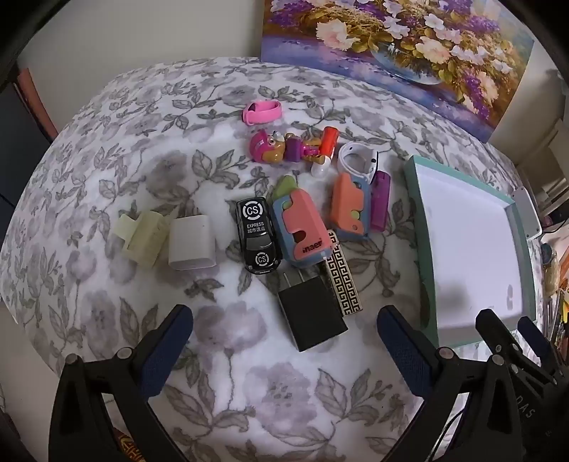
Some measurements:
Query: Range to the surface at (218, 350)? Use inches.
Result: Somewhere near 6.6 inches.
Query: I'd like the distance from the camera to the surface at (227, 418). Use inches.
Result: Estimated at 5.6 inches.
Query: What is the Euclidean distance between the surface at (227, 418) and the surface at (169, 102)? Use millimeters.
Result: My estimate is 456 millimeters.
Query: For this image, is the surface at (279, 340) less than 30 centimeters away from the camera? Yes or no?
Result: yes
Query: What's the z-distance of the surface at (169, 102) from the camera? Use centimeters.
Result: The depth is 28.7 centimeters.
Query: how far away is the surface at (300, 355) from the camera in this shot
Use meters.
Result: I'd say 0.170 meters.
